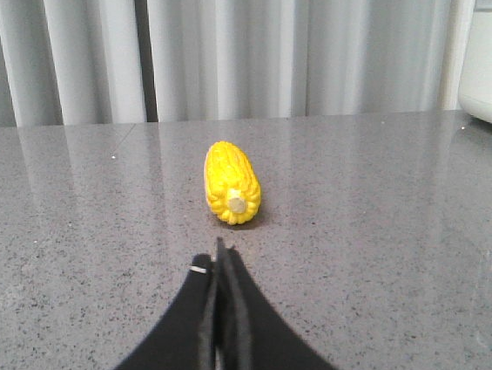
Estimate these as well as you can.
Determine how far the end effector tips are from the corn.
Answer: 0.250 metres
